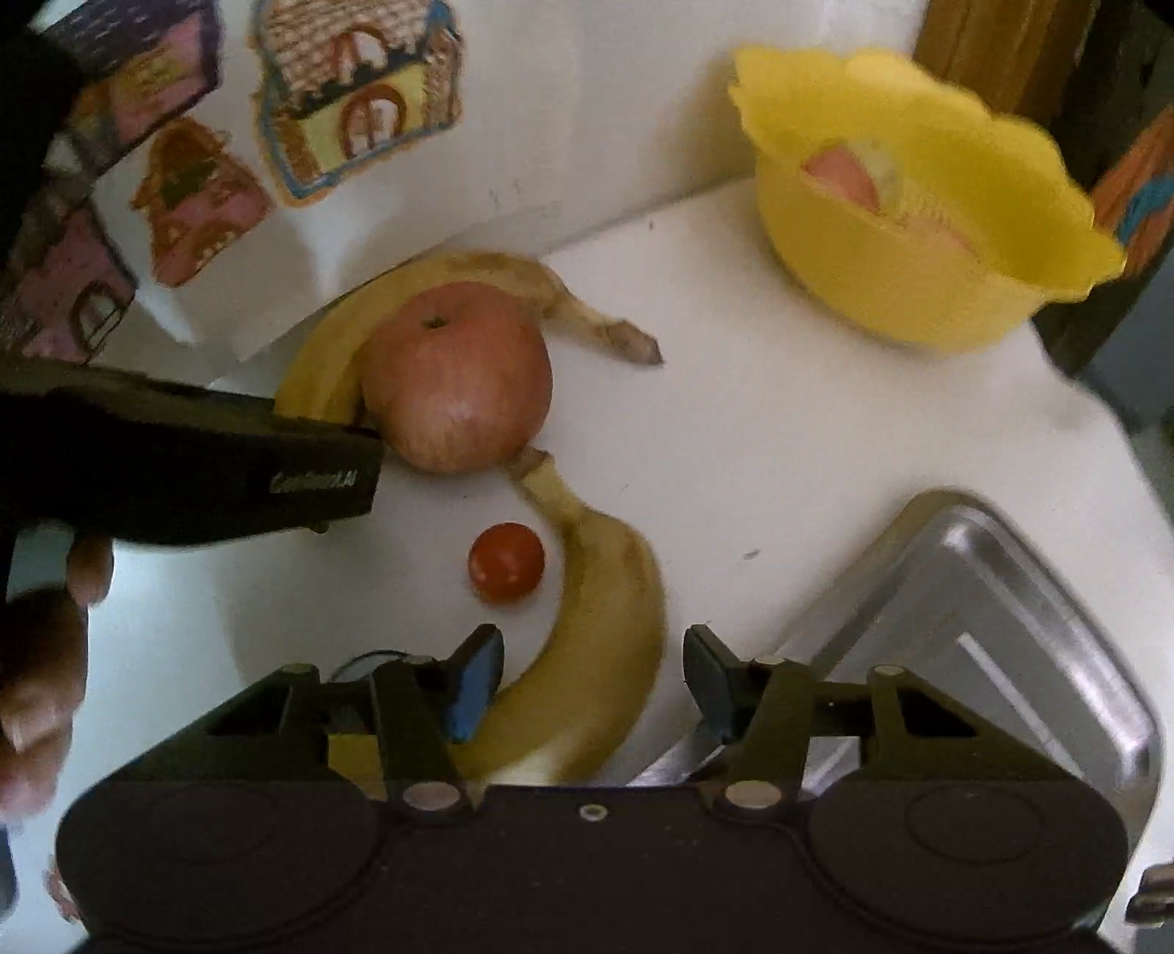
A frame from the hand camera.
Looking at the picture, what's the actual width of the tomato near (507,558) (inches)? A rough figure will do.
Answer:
about 1 in
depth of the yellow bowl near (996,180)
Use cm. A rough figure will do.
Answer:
about 21 cm
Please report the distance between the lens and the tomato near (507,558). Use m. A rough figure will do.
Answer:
about 0.16 m
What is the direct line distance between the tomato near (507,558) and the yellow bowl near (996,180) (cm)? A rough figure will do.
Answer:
about 33 cm
